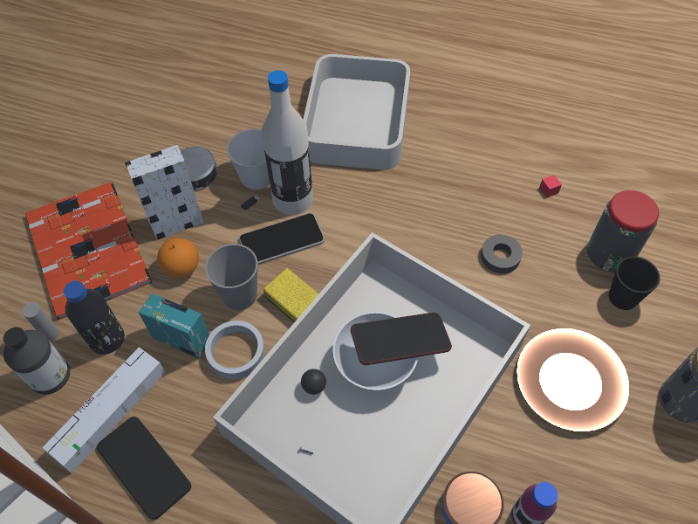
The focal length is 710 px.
Need depth of the bottle @ <286, 150> from the camera. (in millimetres) Tell me briefly.
=> About 1154 mm.
How far into the scene is the cup @ <233, 272>, counting from the camera, in millimetres? Answer in a sentence.
=> That's 1205 mm.
Tell me the distance between the camera and the point at <410, 353>. (in millimetres) Tell me briefly.
=> Somewhere near 1077 mm.
The point at <665, 455> — depth, in millimetres? Tell me briefly.
=> Looks like 1057 mm.
